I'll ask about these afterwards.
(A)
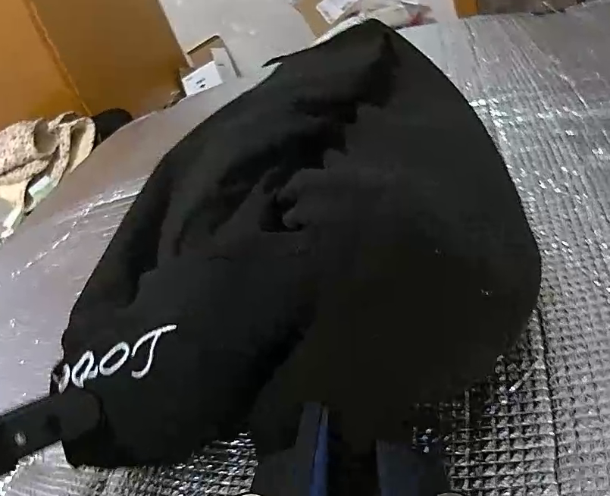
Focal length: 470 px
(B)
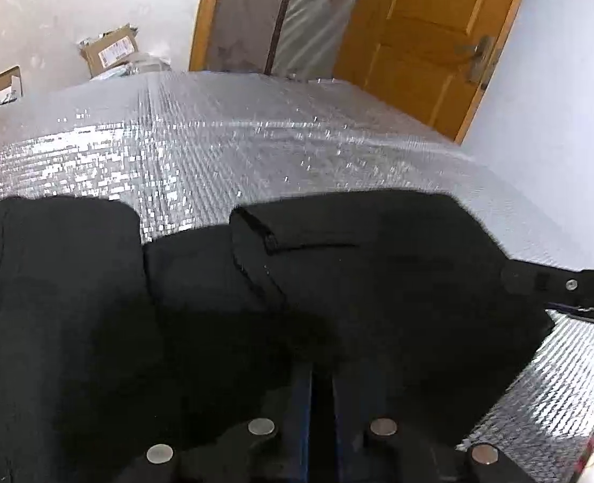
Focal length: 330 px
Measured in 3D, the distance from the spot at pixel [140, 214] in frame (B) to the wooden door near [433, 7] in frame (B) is 133.4 centimeters.
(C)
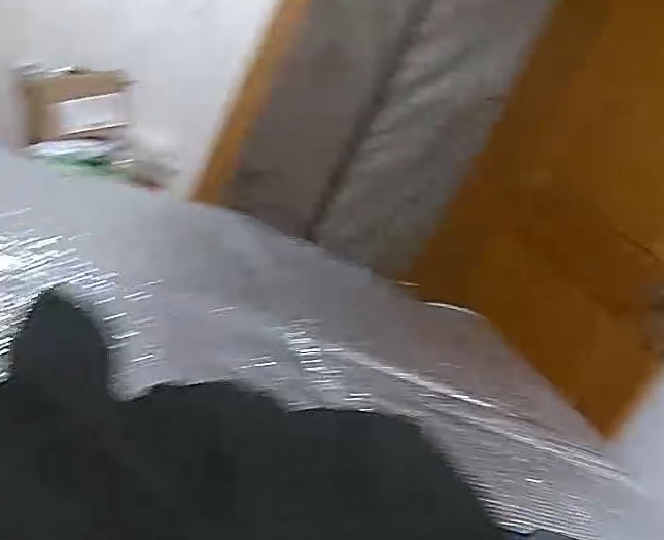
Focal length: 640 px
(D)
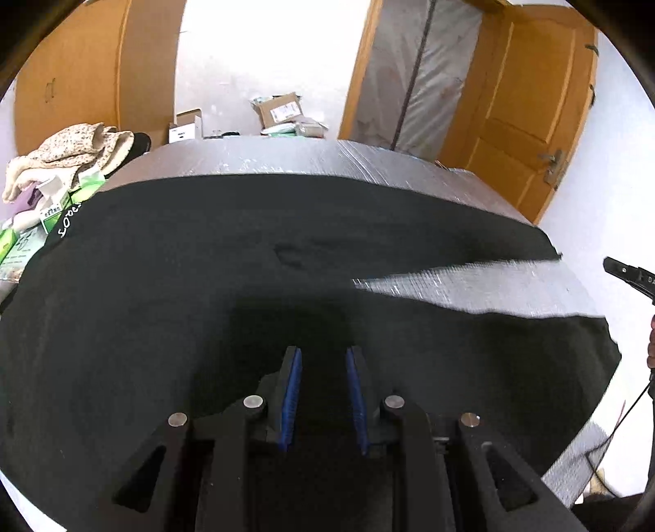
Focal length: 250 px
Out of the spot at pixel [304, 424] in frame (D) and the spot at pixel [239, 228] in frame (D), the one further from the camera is the spot at pixel [239, 228] in frame (D).
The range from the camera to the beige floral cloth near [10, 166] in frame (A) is 93.6 centimeters.
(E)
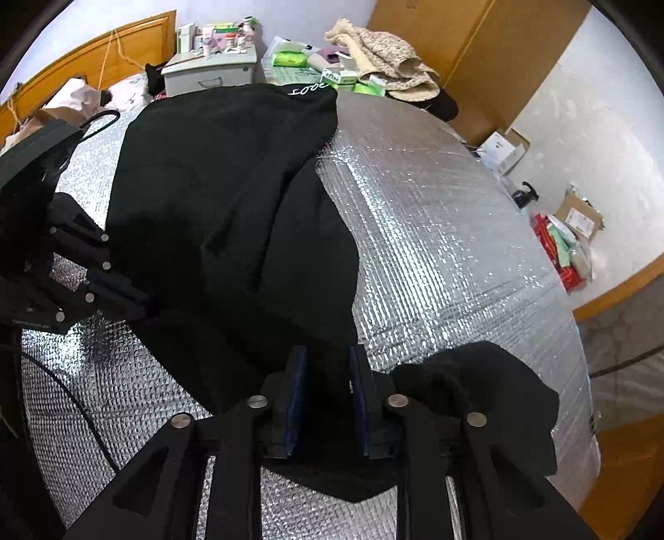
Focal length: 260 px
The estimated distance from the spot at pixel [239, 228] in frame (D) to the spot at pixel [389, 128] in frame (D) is 170.5 centimeters.
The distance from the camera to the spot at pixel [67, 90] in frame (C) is 124.8 centimeters.
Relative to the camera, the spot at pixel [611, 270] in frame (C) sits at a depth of 137.3 centimeters.
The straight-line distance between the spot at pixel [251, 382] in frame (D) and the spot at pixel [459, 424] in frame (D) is 10.1 centimeters.
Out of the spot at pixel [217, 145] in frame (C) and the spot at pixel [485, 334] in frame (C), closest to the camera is the spot at pixel [485, 334] in frame (C).
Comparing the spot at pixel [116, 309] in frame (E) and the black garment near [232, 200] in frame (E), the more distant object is the black garment near [232, 200] in frame (E).
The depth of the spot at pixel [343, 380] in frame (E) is 16.7 centimeters.
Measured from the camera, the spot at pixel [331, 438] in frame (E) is 14.8 centimeters away.
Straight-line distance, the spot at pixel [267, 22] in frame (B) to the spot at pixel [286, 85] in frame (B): 122.6 centimeters.
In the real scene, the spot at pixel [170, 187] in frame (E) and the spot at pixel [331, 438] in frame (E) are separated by 25.1 centimeters, point to point.
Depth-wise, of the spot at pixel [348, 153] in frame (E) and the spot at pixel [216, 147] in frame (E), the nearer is the spot at pixel [216, 147] in frame (E).
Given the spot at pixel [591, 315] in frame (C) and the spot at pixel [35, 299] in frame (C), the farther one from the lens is the spot at pixel [591, 315] in frame (C).
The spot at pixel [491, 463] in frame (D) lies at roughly 4.7 centimeters from the camera.
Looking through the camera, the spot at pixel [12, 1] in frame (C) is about 123.7 centimeters away.
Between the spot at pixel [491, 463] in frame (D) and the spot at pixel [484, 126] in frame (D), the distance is 168.6 centimeters.
